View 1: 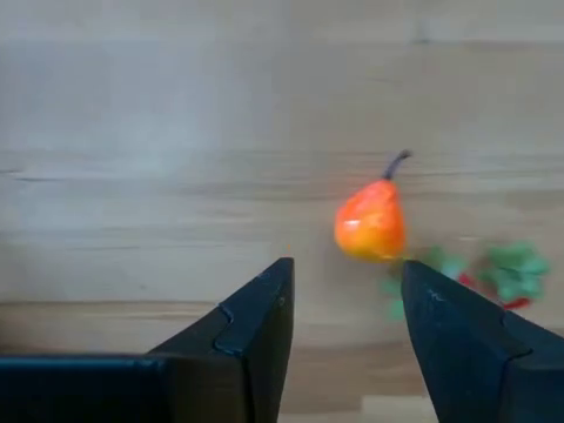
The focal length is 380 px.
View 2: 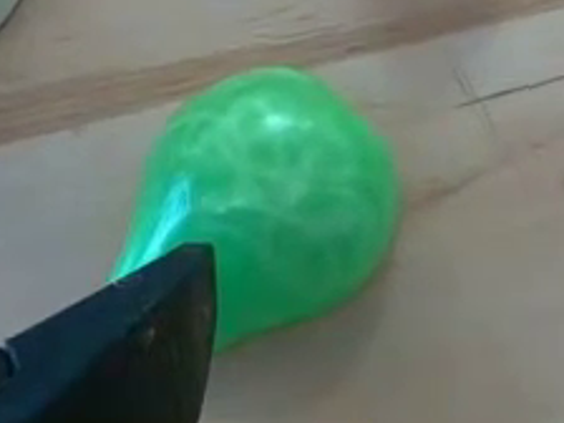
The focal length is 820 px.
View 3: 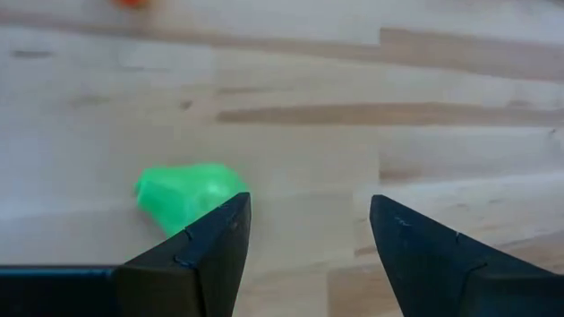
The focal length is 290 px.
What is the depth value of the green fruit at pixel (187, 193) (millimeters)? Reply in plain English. It's about 152 mm away.
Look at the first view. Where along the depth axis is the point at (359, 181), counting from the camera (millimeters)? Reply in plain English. Looks like 175 mm.
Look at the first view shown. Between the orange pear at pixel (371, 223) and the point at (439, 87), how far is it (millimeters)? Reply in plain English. Somewhere around 68 mm.
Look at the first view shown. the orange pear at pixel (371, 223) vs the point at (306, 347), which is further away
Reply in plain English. The point at (306, 347), it's more distant.
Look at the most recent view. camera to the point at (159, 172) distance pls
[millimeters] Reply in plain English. It's about 153 mm away.
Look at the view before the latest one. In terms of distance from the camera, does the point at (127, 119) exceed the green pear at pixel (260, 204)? yes
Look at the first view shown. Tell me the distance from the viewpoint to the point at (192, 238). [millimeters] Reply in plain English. Looks like 190 mm.
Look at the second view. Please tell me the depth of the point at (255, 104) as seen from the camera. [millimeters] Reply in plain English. Roughly 155 mm from the viewpoint.
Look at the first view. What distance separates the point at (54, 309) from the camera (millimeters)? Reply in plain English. It's 209 mm away.
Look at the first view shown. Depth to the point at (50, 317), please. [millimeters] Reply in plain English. Its depth is about 210 mm.
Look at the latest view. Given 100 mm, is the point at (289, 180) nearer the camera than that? no
